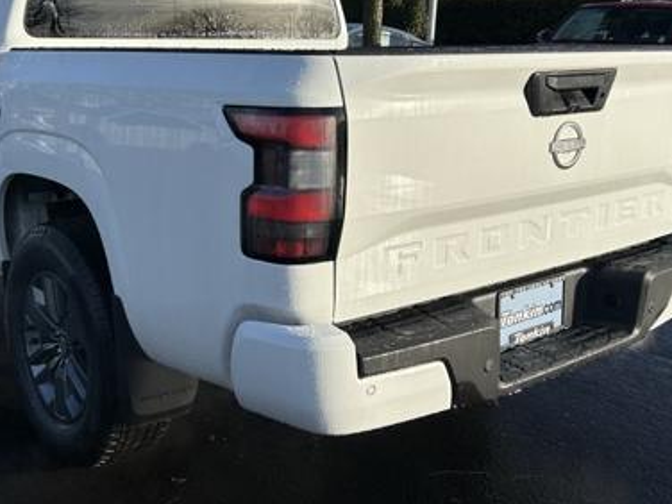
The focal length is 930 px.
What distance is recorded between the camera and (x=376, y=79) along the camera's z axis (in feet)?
7.77

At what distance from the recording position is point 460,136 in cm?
261

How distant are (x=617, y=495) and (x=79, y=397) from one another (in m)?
1.85

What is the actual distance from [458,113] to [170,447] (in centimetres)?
169

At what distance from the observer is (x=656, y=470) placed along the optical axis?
3451 mm

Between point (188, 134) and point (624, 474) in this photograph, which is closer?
point (188, 134)

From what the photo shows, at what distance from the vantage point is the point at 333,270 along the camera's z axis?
2.41 meters

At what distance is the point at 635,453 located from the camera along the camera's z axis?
358 centimetres

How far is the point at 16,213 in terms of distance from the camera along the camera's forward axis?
356 cm

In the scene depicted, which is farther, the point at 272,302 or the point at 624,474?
the point at 624,474

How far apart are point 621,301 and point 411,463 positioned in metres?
0.94

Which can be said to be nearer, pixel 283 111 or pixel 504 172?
pixel 283 111

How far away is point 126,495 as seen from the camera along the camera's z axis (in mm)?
3104

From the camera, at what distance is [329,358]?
92.5 inches

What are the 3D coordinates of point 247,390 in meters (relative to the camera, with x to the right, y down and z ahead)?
(-0.23, 0.36, 2.47)

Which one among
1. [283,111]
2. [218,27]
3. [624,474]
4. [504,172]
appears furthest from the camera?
[218,27]

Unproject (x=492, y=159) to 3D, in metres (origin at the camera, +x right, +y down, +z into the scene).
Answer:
(0.45, -0.27, 2.71)

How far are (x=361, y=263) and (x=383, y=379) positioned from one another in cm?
30

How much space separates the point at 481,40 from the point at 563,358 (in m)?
23.0

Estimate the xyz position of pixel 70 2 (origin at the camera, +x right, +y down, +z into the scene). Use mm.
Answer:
(-1063, -999, 3633)

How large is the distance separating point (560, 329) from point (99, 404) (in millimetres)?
1524

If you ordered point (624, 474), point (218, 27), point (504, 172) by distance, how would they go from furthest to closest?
point (218, 27) → point (624, 474) → point (504, 172)

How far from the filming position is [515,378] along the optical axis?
281cm
